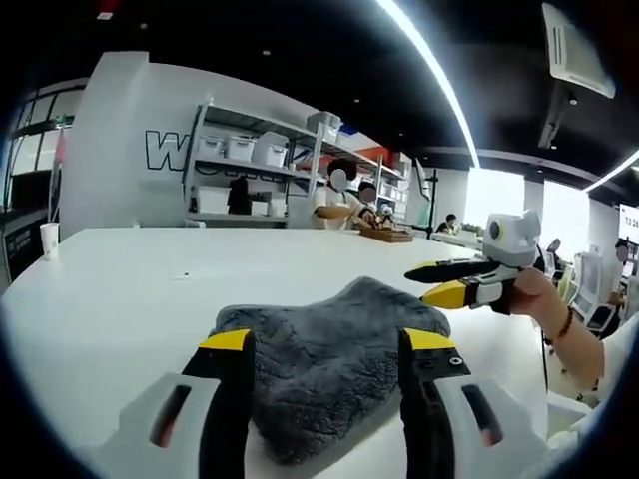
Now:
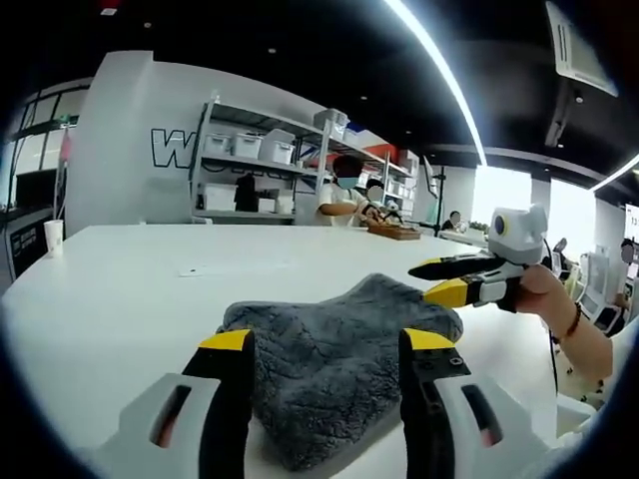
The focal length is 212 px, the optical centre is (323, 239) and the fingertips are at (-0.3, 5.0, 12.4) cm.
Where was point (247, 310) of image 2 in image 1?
[238, 313]
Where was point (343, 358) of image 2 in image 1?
[330, 359]
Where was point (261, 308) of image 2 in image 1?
[252, 311]
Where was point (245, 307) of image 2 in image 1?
[236, 311]
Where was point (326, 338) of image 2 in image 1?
[315, 340]
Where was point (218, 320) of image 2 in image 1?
[211, 323]
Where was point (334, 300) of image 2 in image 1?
[323, 303]
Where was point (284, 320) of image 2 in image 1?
[274, 323]
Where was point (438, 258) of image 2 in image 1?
[434, 262]
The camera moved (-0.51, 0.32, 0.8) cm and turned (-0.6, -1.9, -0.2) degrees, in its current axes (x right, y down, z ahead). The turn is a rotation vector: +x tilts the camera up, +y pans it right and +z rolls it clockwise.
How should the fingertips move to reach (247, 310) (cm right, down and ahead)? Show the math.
In image 1: (238, 313)
Lens distortion: small
With the camera's turn undone = (238, 313) rotated by (0.6, 1.9, 0.2) degrees = (246, 309)
Disparity in x = 246 - 247 = -1 px, too small to triangulate
Estimated depth: about 17.9 cm
Right of the camera: about -7.0 cm
Down from the camera: about 6.6 cm
Offset = (right, down, depth) - fingertips = (-7.0, 6.6, 17.9) - (-0.3, 5.0, 12.4) = (-6.7, 1.6, 5.5) cm
Between the fingers? no
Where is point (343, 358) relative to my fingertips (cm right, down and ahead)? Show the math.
In image 1: (330, 359)
Lens distortion: too large to triangulate
Estimated depth: about 13.9 cm
Right of the camera: about 1.6 cm
Down from the camera: about 8.9 cm
Offset = (right, down, depth) - fingertips = (1.6, 8.9, 13.9) - (-0.3, 5.0, 12.4) = (1.9, 3.9, 1.5) cm
Between the fingers? no
